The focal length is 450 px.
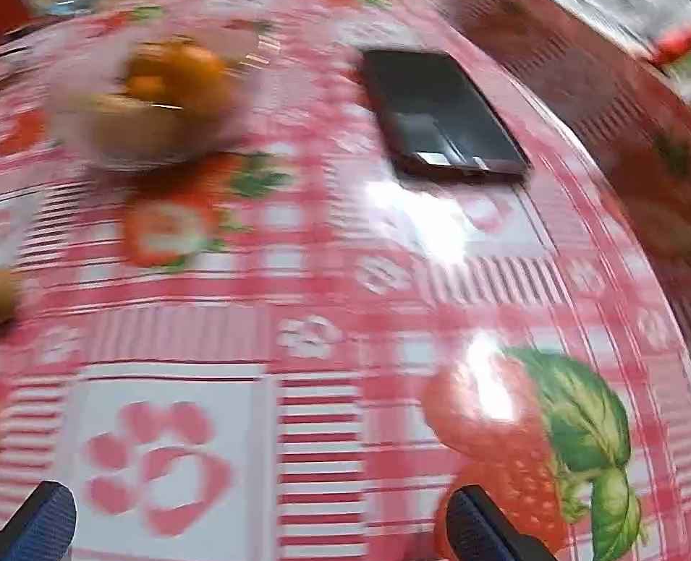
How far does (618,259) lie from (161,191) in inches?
8.84

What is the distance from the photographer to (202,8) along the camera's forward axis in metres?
0.41

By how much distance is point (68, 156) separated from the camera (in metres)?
0.23

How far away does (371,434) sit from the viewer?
0.431 feet

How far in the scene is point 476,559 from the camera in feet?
0.29

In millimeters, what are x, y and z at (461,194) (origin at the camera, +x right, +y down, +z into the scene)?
(57, -43, 211)

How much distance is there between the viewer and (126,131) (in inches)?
7.06

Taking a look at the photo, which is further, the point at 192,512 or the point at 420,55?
the point at 420,55

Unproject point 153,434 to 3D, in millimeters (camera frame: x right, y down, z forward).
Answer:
(-60, 48, 124)

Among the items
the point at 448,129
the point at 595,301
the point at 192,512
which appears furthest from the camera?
the point at 448,129

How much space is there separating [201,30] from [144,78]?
60 millimetres

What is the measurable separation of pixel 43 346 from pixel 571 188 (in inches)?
10.58

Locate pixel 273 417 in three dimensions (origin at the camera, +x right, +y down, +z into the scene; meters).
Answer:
(-0.022, 0.042, 0.132)

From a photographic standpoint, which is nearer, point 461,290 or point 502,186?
point 461,290

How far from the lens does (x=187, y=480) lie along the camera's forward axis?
116 mm

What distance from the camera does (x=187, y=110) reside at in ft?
0.59

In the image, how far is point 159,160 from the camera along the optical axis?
7.85 inches

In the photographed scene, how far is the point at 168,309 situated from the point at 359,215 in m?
0.09

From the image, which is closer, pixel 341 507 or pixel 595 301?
pixel 341 507

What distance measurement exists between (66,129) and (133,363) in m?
0.13

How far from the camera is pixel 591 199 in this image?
0.22 m

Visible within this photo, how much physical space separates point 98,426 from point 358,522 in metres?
0.09

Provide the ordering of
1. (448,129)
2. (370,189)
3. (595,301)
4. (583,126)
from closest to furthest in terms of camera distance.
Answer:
1. (595,301)
2. (370,189)
3. (448,129)
4. (583,126)
